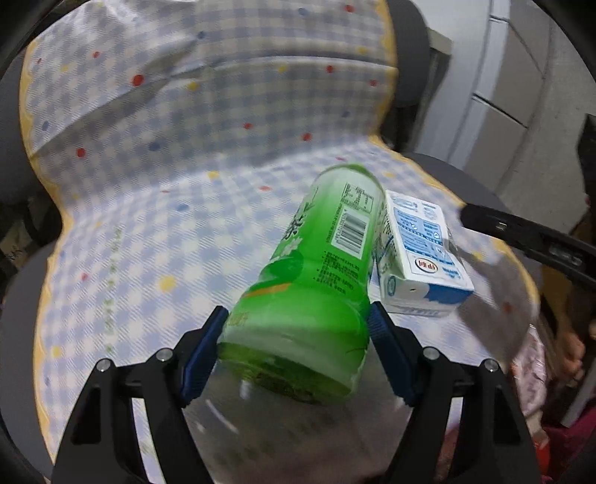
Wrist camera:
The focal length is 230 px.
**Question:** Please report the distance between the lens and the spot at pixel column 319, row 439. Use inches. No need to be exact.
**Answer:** 4

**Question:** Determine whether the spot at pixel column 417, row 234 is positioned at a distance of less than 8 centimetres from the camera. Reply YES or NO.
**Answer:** NO

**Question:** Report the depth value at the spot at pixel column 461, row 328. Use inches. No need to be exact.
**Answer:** 6

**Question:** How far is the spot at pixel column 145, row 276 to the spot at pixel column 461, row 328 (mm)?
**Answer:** 276

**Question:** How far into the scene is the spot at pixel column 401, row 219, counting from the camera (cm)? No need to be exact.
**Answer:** 17

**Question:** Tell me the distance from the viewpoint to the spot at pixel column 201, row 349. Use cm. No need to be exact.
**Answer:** 8

